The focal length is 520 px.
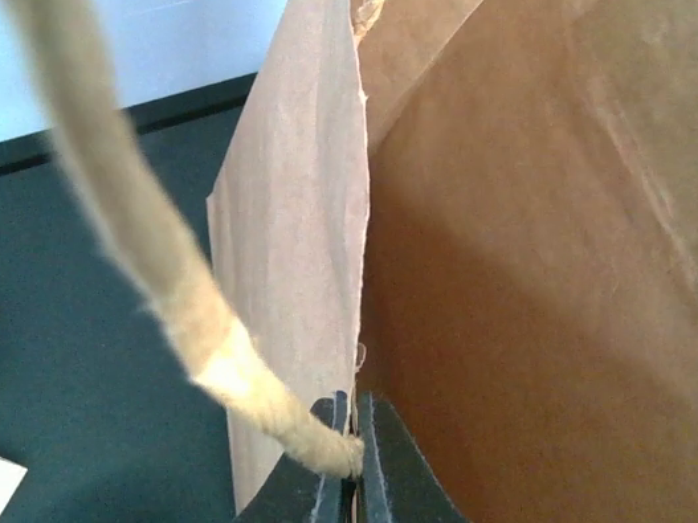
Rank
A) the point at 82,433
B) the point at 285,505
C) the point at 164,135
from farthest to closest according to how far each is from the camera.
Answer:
the point at 164,135, the point at 82,433, the point at 285,505

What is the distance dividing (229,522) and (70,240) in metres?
0.226

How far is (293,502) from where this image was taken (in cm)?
5.8

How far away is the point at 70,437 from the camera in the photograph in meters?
0.339

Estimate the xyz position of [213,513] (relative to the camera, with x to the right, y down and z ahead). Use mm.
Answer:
(-88, 164, 341)

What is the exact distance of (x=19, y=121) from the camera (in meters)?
0.380

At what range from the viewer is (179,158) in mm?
409

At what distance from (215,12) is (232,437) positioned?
298mm

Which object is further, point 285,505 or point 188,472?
point 188,472

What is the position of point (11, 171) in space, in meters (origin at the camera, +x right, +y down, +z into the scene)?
(-0.257, -0.069, 0.390)

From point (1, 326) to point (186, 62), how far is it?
23.3 cm

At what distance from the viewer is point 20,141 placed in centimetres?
39.3

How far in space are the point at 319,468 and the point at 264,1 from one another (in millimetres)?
387

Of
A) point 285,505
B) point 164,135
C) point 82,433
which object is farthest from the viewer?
point 164,135

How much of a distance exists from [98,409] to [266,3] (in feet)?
1.027

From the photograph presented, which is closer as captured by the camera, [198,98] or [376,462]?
[376,462]

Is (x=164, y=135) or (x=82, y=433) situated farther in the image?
(x=164, y=135)

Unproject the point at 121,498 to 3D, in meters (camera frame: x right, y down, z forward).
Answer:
(-0.146, 0.152, 0.334)

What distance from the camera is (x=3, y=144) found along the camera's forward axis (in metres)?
0.390

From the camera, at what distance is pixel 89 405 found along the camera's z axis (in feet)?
1.137

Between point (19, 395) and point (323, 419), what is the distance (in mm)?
342

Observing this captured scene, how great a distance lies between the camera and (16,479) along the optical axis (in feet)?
1.062

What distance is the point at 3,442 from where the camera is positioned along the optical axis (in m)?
0.331
